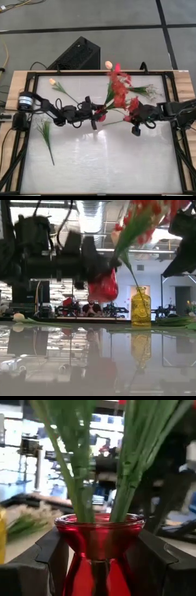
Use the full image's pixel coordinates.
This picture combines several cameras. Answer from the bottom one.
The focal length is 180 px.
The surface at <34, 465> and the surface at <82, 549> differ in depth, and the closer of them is the surface at <82, 549>.
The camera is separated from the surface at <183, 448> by 22.0 cm.
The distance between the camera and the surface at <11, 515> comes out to 46.1 cm.
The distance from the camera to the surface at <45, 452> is 358.0 cm.
